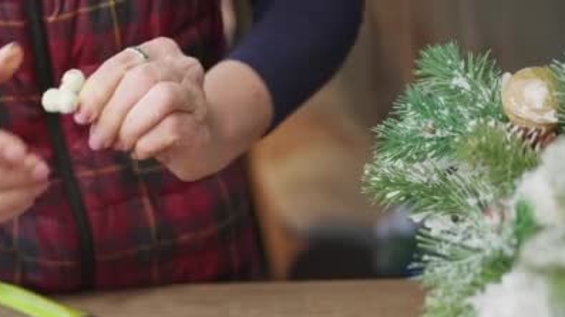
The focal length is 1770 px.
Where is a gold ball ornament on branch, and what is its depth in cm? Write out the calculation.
Location: (531, 104)
Opposite edges: (524, 68), (540, 145)
Apparent span = sqrt((540 - 524)^2 + (145 - 68)^2) = 79 px
Actual span: about 4.5 cm
Distance = focal length * actual span / apparent span = 1770 * 4.5 / 79 = 100.8 cm
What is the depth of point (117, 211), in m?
1.40
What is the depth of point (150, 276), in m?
1.41
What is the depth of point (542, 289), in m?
0.86
